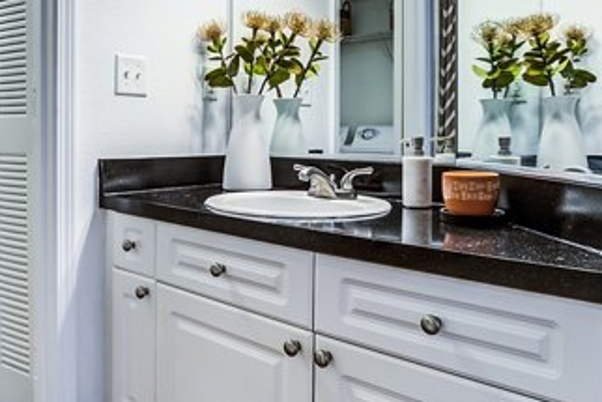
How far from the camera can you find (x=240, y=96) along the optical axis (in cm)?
161

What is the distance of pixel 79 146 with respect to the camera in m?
1.41

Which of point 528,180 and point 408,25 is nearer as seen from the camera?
point 528,180

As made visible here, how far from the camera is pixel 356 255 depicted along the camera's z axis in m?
0.98

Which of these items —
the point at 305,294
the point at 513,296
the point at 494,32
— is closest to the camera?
the point at 513,296

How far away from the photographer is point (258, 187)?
5.35ft

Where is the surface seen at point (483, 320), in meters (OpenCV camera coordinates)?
(0.26, 0.17, 0.87)

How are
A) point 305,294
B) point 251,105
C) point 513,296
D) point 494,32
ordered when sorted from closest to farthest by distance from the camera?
point 513,296 < point 305,294 < point 494,32 < point 251,105

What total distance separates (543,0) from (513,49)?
0.13 m

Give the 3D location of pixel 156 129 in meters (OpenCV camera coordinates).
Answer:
(-0.44, -0.21, 1.62)

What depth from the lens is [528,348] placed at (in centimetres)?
83

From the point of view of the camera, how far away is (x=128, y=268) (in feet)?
4.69

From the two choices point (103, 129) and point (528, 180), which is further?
point (103, 129)

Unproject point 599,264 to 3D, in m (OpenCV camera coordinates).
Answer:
(0.39, 0.08, 0.80)

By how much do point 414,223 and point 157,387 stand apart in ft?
2.46

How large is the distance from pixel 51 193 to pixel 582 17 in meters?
1.26

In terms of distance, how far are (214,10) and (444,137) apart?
0.86 meters

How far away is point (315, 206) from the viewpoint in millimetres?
1401

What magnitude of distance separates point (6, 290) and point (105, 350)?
44cm

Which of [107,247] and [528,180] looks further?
[107,247]

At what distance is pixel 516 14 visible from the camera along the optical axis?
4.18 feet

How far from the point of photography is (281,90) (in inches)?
70.9

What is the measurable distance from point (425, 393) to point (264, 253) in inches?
15.0
